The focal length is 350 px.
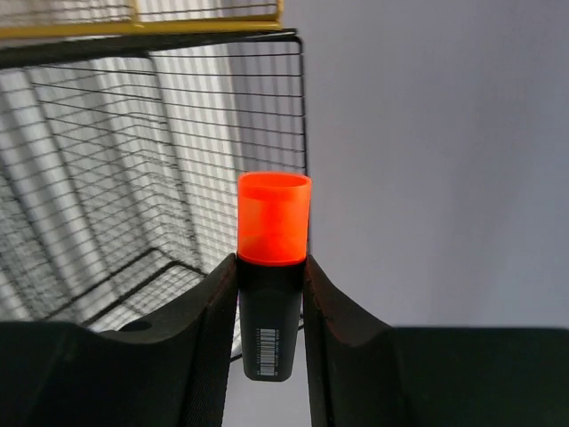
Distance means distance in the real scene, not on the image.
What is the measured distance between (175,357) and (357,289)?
51.5cm

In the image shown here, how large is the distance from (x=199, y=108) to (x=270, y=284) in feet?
1.242

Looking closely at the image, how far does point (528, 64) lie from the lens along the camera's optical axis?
0.984ft

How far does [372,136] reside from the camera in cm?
41.5

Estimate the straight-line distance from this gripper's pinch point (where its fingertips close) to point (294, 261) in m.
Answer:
0.025

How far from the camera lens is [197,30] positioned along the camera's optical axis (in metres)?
0.179

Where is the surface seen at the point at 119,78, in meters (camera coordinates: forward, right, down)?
(0.355, -0.170, -0.144)

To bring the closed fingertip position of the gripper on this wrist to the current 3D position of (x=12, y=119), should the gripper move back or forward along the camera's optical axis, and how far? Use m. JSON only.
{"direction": "forward", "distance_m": 0.141}

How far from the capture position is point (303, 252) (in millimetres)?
132

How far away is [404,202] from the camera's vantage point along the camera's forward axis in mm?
431

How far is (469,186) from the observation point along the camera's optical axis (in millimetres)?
377

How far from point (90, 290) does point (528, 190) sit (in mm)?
479

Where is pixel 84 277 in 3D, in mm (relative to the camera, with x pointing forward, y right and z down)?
(380, -220, 64)

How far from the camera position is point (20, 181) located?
0.307 metres

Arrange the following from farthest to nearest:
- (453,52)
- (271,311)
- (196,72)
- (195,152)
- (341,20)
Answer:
1. (195,152)
2. (196,72)
3. (341,20)
4. (453,52)
5. (271,311)

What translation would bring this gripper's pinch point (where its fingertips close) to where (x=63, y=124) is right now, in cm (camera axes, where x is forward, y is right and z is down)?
(17.5, -20.2, -10.5)

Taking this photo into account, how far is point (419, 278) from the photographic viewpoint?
1.551ft

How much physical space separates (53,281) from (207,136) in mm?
252

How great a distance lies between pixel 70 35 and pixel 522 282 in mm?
464

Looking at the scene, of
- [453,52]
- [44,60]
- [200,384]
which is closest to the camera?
[200,384]

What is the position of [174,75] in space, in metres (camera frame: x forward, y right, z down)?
(0.409, -0.130, -0.170)

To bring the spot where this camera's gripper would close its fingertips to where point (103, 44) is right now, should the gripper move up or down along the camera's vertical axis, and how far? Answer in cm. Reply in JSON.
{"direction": "up", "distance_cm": 10.2}

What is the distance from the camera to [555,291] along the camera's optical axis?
0.375 meters

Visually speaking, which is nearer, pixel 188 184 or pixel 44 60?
pixel 44 60

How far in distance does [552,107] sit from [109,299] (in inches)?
19.56

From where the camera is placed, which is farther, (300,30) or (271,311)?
(300,30)

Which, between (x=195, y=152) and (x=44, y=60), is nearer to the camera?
(x=44, y=60)
